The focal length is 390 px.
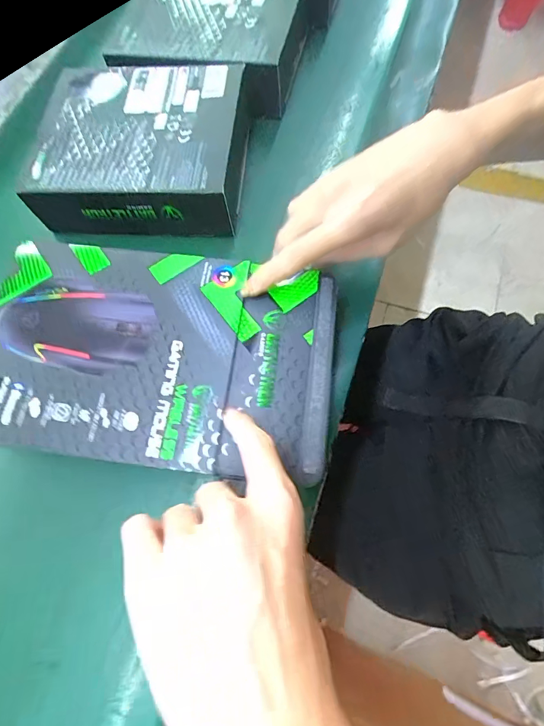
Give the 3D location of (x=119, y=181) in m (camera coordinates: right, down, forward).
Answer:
(-0.128, -0.152, 0.325)

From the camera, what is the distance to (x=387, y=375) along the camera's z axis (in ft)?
1.586

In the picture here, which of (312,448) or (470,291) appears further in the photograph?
(470,291)

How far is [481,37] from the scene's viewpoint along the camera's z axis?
141.4cm

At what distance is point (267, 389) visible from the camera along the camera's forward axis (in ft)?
0.859

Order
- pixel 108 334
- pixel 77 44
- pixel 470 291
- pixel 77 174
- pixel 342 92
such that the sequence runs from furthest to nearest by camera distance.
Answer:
pixel 470 291
pixel 342 92
pixel 77 44
pixel 77 174
pixel 108 334

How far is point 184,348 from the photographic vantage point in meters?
0.271

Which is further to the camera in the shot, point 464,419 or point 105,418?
point 464,419

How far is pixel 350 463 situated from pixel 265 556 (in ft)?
1.118

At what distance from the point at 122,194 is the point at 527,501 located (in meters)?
0.449

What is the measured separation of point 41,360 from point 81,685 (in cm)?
21.4

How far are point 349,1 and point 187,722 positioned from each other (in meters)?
0.733

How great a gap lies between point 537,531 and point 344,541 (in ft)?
0.664

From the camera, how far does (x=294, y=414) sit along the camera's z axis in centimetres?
25.6

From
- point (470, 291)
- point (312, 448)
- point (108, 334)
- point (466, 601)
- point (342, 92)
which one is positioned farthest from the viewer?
point (470, 291)

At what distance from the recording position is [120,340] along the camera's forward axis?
10.70 inches

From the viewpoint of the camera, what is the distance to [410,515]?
42.9 centimetres

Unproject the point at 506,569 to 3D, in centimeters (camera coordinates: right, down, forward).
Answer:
(21.6, 19.0, 35.8)

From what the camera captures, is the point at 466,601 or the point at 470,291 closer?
the point at 466,601

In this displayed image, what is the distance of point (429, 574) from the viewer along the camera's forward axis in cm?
40.7

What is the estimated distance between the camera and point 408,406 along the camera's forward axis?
0.445 m

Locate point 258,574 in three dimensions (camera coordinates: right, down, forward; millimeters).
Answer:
(-5, 84, 155)

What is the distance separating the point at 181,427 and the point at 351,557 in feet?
1.038
